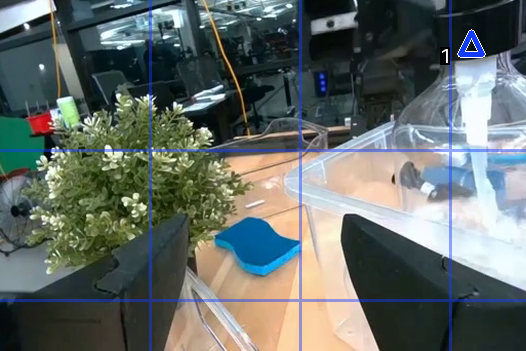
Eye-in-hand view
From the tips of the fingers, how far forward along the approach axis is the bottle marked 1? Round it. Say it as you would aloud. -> nine centimetres
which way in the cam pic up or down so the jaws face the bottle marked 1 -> up
